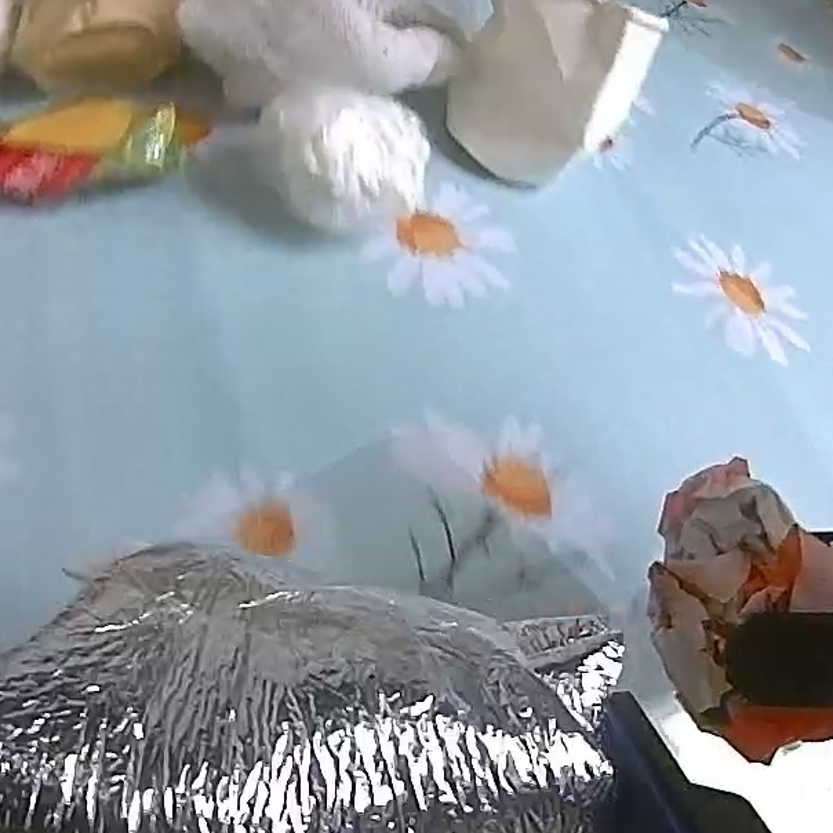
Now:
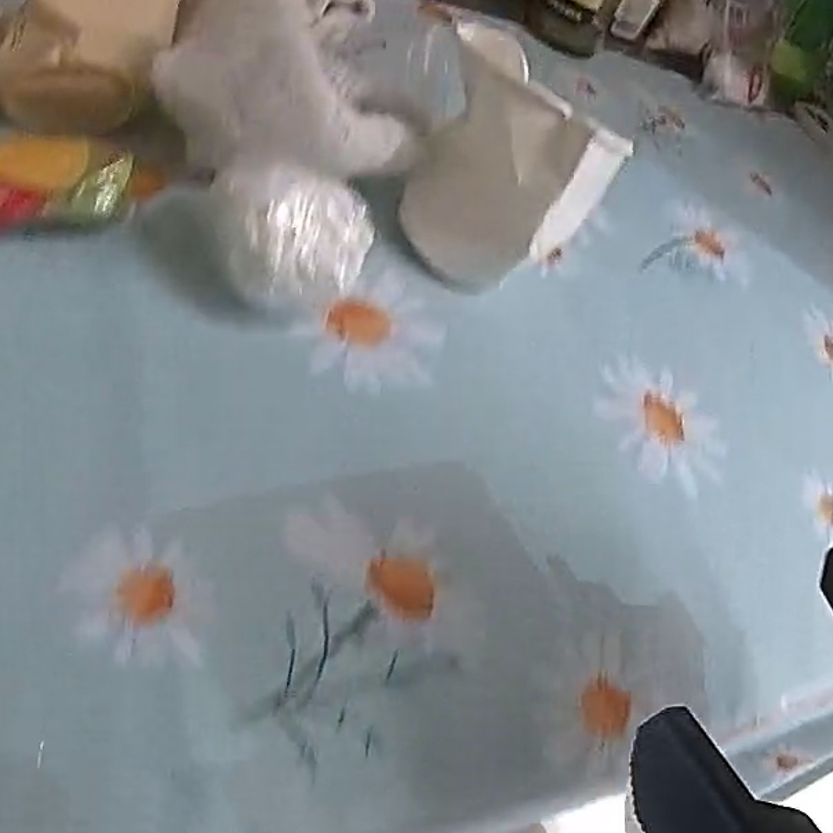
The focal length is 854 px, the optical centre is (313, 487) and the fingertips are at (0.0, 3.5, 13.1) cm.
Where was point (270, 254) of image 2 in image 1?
[331, 179]
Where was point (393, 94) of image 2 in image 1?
[422, 7]
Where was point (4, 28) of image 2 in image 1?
[19, 4]
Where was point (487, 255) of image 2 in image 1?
[543, 153]
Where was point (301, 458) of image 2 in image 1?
[395, 376]
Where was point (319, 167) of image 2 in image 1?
[364, 87]
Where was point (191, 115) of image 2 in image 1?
[225, 57]
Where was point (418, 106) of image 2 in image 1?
[448, 16]
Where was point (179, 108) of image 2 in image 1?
[212, 52]
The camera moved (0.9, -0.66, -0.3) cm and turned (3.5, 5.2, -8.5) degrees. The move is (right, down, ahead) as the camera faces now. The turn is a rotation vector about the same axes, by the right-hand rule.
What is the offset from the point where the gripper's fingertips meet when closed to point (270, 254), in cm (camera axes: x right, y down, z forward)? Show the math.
Match in image 1: (331, 179)
Lens distortion: too large to triangulate
Depth ~ 25.4 cm
Right of the camera ~ -1.3 cm
Down from the camera ~ -7.1 cm
Offset = (right, down, depth) - fingertips = (-1.3, -7.1, 25.4) - (0.0, 3.5, 13.1) = (-1.3, -10.6, 12.3) cm
Would closing now pinch that exact spot? no
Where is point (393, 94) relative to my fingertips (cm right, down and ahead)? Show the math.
Match in image 1: (422, 7)
Lens distortion: too large to triangulate
Depth ~ 29.9 cm
Right of the camera ~ 3.1 cm
Down from the camera ~ -14.9 cm
Offset = (right, down, depth) - fingertips = (3.1, -14.9, 29.9) - (0.0, 3.5, 13.1) = (3.1, -18.4, 16.8) cm
Would closing now pinch that exact spot? no
